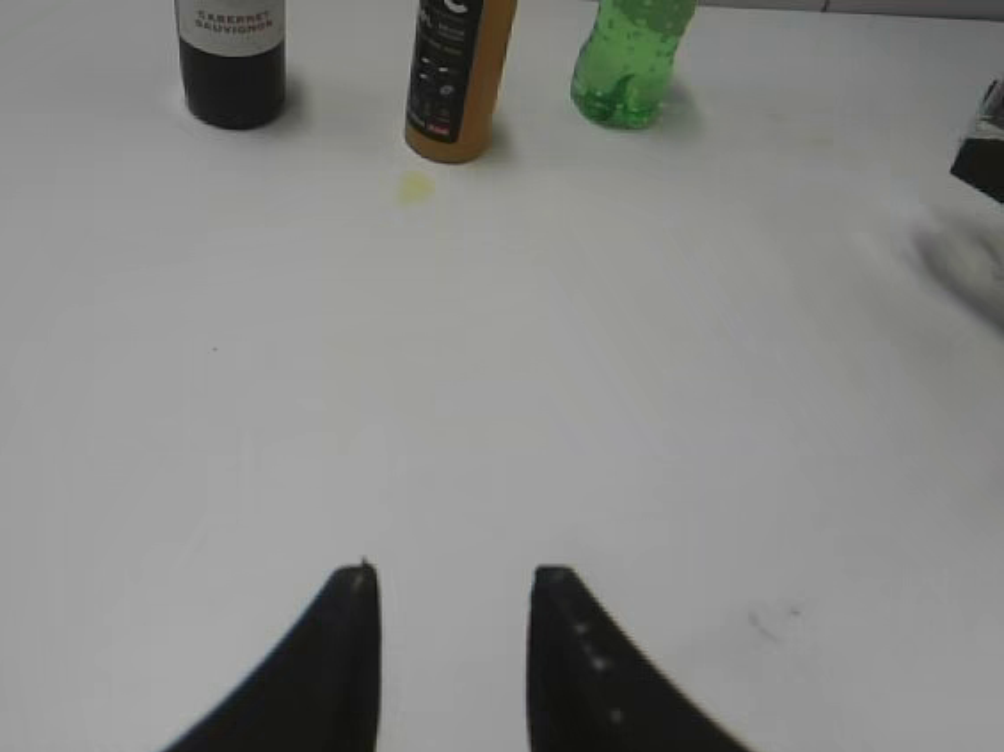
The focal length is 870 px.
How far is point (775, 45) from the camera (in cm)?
64.9
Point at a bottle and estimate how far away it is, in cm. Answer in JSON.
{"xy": [231, 40], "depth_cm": 47.5}
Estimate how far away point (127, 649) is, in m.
0.329
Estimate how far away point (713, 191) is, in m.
0.537
